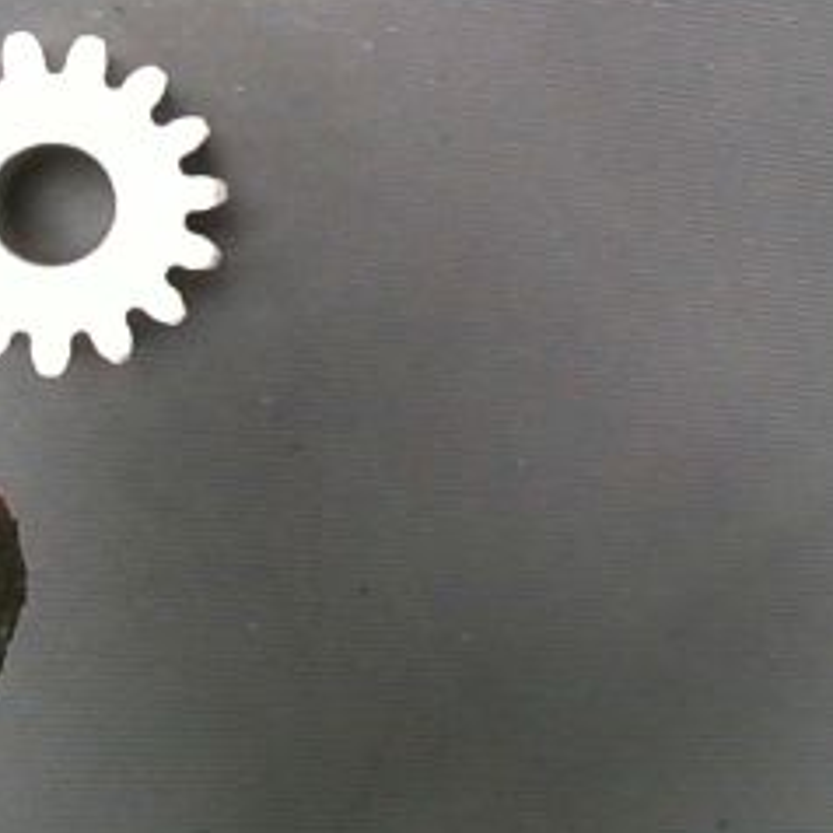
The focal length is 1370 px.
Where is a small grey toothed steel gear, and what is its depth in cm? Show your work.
Location: (43, 106)
Endpoints: (1, 75), (91, 344)
Size in pixels = sqrt((91 - 1)^2 + (344 - 75)^2) = 284 px
Physical size: about 3.4 cm
Depth = focal length * physical size / size in pixels = 1370 * 3.4 / 284 = 16.4 cm
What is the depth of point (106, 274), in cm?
16.5
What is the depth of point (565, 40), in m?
0.205
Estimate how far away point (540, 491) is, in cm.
20.6
